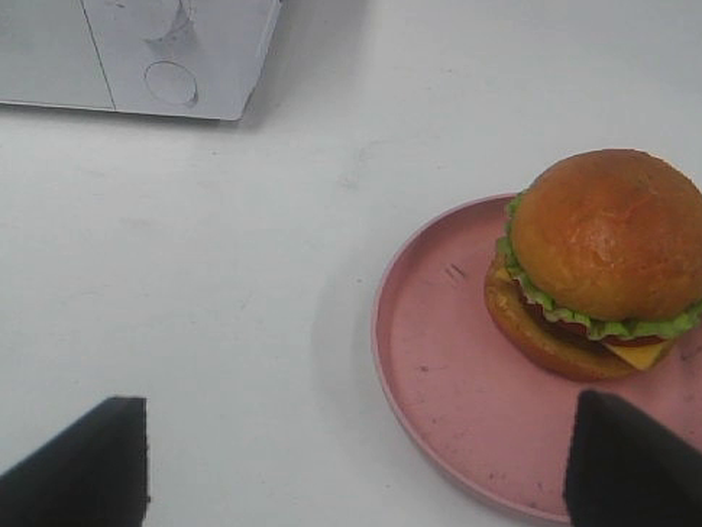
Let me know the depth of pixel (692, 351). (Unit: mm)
about 409 millimetres

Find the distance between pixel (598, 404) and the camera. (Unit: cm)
about 10.9 centimetres

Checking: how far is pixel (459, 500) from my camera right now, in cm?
about 36.2 centimetres

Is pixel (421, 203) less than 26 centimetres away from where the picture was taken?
no

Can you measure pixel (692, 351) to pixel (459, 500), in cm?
about 16.1 centimetres

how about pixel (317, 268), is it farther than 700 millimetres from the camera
no

